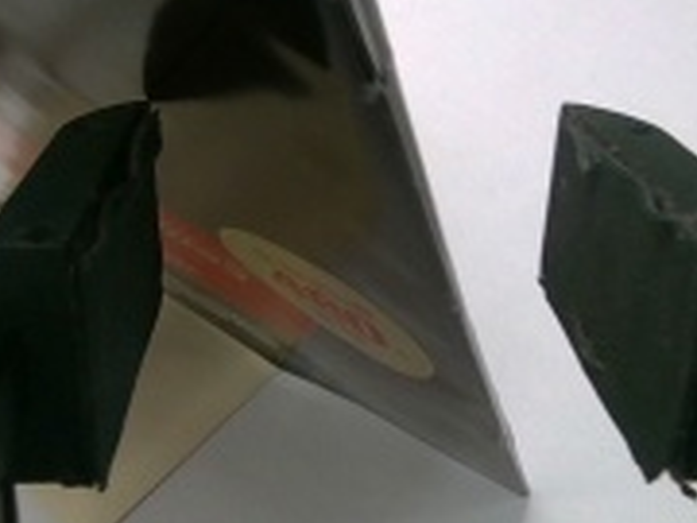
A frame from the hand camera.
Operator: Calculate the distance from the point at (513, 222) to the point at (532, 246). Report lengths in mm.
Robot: 11 millimeters
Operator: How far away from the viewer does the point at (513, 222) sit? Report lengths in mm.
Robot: 288 millimeters
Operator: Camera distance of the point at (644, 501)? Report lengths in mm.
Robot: 232 millimeters
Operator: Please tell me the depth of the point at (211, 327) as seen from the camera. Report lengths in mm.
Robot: 278 millimeters
